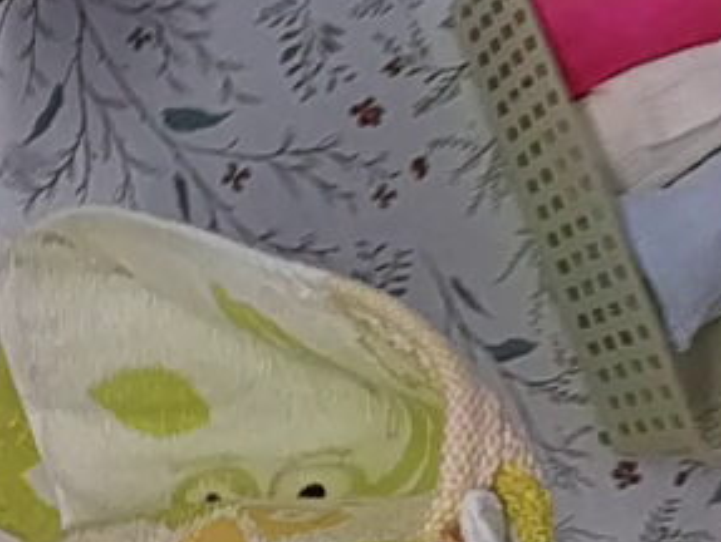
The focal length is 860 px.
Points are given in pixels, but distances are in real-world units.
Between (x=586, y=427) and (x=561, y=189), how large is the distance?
0.128 meters

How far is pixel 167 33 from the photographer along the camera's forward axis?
417mm

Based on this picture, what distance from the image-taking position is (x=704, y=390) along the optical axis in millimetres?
454

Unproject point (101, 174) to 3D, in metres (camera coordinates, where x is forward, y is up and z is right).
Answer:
(0.392, 0.043, -0.123)

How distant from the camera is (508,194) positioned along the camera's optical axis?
1.487 feet

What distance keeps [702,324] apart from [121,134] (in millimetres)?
331

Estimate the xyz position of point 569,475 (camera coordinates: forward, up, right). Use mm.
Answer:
(424, -107, 104)

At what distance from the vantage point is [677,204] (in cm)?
40.6

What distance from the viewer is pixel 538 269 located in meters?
0.448

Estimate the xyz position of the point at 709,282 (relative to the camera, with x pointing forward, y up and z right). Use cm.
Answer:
(41.0, -0.9, 17.6)

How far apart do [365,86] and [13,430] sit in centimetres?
24.6

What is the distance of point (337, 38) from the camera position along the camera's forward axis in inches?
17.53

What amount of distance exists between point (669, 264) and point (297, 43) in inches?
8.68

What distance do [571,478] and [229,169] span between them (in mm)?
231

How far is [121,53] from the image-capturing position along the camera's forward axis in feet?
1.337

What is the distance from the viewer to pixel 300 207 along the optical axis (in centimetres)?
41.7

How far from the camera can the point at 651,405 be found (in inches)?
15.05
